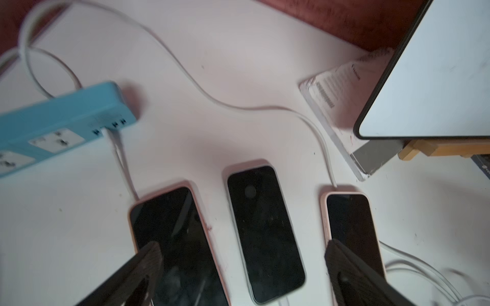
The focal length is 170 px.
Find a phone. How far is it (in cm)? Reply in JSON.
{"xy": [273, 264], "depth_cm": 20.9}
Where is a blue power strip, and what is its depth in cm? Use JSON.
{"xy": [45, 129], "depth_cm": 17.1}
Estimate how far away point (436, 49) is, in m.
0.181
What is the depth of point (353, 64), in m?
0.333
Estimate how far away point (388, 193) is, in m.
0.284
